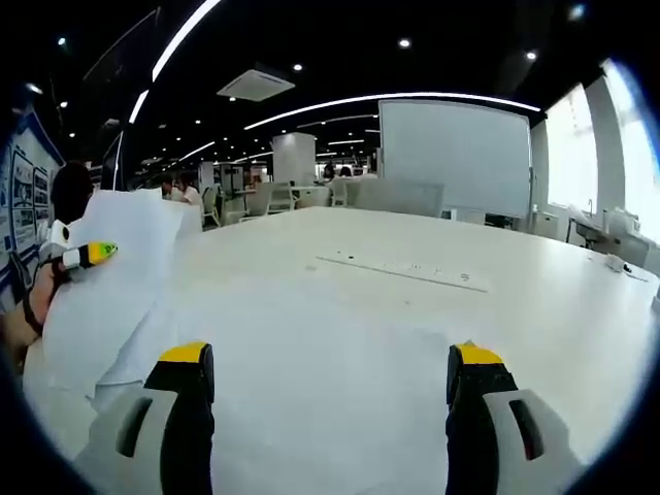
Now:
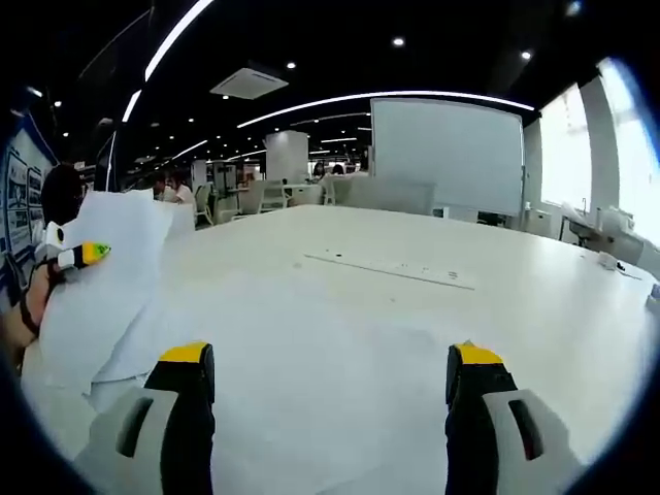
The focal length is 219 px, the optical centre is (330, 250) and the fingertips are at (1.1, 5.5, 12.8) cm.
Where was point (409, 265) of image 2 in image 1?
[422, 267]
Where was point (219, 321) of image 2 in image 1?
[228, 322]
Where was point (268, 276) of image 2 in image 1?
[279, 278]
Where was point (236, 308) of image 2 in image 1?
[246, 310]
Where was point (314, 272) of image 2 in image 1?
[323, 274]
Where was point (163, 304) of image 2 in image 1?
[171, 305]
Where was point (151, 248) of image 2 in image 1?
[159, 247]
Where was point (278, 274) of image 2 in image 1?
[287, 276]
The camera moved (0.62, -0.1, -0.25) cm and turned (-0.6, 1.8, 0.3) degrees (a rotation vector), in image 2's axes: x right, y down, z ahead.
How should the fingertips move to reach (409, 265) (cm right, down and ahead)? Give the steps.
Same point in image 1: (422, 267)
Lens distortion: small
Corrected for the turn = (422, 267) rotated by (0.6, -1.8, -0.3) degrees = (414, 264)
Disparity in x = 414 - 409 = 5 px, too small to triangulate
Depth ≈ 35.4 cm
Right of the camera ≈ 13.5 cm
Down from the camera ≈ 2.5 cm
From the fingertips = (right, down, depth) - fingertips = (13.5, 2.5, 35.4) - (1.1, 5.5, 12.8) = (12.4, -3.0, 22.6) cm
Between the fingers? no
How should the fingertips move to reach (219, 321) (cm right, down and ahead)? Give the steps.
Same point in image 1: (228, 322)
Lens distortion: too large to triangulate
Depth ≈ 20.9 cm
Right of the camera ≈ -12.3 cm
Down from the camera ≈ 7.7 cm
From the fingertips = (right, down, depth) - fingertips = (-12.3, 7.7, 20.9) - (1.1, 5.5, 12.8) = (-13.4, 2.2, 8.1) cm
Between the fingers? no
